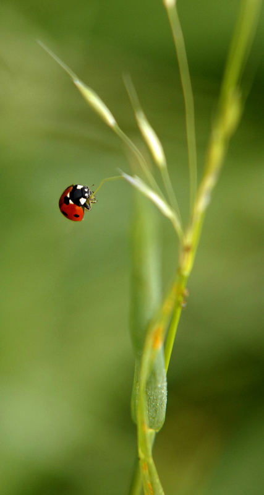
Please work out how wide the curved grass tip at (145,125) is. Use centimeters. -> 0.2 cm
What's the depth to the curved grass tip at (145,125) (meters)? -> 0.127 m
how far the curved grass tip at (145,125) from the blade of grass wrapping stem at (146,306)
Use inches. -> 1.3 in
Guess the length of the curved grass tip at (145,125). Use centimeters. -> 1.8 cm
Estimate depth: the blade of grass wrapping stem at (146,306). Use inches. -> 4.7 in
